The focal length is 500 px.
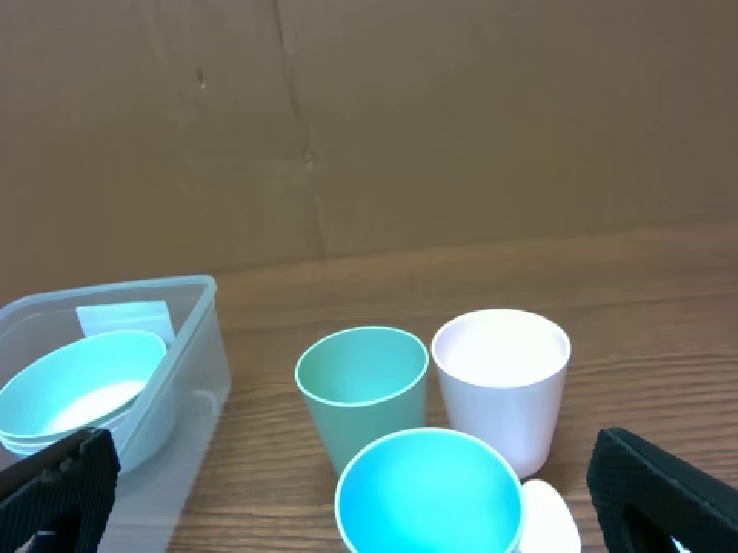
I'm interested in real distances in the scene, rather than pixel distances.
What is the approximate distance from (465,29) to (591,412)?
15.27 inches

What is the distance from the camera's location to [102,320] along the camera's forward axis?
407 millimetres

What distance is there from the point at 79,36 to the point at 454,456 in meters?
0.58

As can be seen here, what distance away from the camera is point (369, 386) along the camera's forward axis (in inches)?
13.29

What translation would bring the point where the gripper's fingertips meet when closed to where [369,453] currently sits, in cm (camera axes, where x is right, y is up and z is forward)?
(0.5, -4.7, 13.3)

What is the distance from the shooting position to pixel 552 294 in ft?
1.60

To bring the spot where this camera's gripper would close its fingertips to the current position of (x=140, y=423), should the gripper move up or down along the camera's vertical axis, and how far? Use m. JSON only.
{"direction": "down", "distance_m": 0.041}

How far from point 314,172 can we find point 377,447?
416mm

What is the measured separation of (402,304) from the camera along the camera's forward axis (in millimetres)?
510

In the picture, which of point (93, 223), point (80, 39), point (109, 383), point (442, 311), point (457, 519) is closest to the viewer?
point (457, 519)

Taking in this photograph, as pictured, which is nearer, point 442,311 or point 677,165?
point 442,311

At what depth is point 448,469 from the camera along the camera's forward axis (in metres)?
0.24

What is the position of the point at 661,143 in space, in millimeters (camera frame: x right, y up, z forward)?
(320, 145, 556)

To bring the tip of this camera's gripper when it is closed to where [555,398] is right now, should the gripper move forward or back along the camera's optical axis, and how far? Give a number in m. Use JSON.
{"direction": "forward", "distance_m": 0.184}

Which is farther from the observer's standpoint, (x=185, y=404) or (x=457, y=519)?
(x=185, y=404)

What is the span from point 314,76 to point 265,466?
0.40 m

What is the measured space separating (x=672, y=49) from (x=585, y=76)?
0.09 m

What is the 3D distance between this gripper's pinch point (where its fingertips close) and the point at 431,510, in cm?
17.4

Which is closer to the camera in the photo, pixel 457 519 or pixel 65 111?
pixel 457 519

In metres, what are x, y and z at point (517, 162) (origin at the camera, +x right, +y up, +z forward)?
(0.167, 0.130, 0.571)

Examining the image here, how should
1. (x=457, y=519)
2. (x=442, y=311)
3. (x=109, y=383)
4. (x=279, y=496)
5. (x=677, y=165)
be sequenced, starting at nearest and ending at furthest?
(x=457, y=519) < (x=279, y=496) < (x=109, y=383) < (x=442, y=311) < (x=677, y=165)

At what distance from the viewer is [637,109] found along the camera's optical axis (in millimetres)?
541

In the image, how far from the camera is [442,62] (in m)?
0.53

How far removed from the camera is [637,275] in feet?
1.64

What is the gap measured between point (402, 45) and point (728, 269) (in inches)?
15.29

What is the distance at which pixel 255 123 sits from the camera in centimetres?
56.5

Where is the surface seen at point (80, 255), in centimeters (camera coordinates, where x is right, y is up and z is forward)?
(-38.9, 2.8, 65.2)
